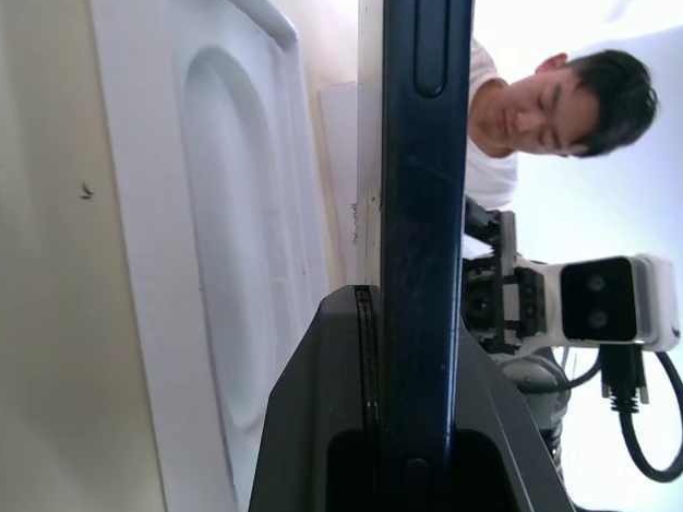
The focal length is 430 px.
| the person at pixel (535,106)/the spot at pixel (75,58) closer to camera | spot at pixel (75,58) |
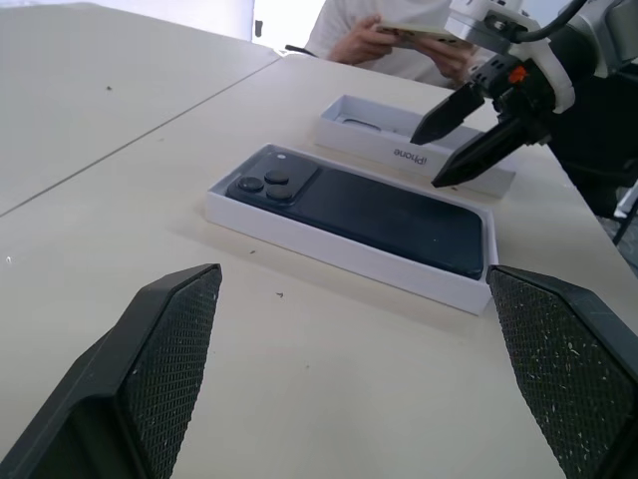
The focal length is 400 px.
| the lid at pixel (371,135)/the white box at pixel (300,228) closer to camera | white box |
